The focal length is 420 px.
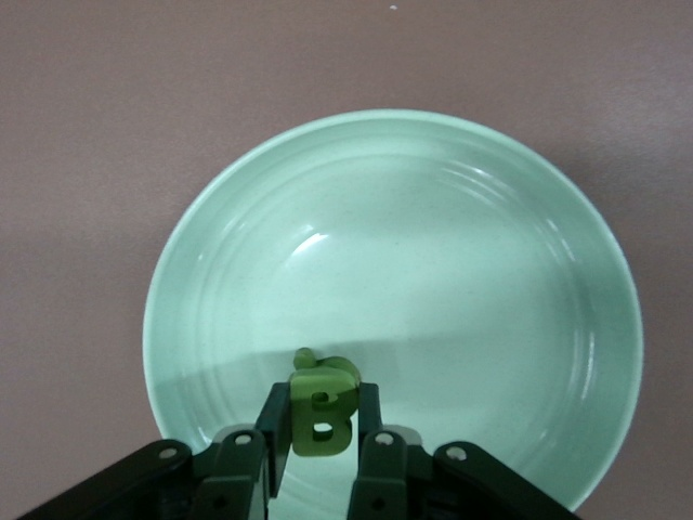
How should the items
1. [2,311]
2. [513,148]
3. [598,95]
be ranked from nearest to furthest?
[513,148] < [598,95] < [2,311]

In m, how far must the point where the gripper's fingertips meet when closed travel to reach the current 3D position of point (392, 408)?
0.044

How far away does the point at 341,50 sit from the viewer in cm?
17.4

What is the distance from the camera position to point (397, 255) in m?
0.183

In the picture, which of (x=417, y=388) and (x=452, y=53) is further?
(x=417, y=388)

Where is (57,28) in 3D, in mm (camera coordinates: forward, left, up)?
(179, 125, 101)

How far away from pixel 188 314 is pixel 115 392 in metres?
0.065

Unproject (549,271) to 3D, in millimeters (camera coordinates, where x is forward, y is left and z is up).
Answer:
(177, -85, -3)

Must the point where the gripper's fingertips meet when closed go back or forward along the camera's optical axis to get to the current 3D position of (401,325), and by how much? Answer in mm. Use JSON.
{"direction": "forward", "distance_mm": 25}

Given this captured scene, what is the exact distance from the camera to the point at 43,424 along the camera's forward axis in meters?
0.209

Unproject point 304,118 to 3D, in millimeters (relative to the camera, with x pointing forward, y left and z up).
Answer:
(180, 19, 63)

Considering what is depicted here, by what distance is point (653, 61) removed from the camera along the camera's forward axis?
169mm

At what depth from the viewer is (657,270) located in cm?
18.2

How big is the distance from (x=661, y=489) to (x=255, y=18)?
282mm

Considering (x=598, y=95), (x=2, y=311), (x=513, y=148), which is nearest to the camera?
(x=513, y=148)

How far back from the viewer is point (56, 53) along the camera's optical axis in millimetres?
180

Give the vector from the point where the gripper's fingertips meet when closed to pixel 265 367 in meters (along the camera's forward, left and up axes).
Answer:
(0.031, 0.029, 0.014)

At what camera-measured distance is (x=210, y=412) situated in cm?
19.3

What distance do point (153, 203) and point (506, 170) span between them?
15.2 cm

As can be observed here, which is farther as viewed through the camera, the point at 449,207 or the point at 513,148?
the point at 449,207

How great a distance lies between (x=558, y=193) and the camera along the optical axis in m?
0.155

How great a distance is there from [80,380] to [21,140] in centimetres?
11.5

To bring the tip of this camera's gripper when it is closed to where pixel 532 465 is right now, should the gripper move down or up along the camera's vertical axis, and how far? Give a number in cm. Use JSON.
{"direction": "down", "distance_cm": 2.8}

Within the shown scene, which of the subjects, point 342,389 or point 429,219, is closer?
point 342,389

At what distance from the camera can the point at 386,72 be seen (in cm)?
17.5

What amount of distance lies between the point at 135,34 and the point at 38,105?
2.16 inches

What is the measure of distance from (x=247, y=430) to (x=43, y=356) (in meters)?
0.146
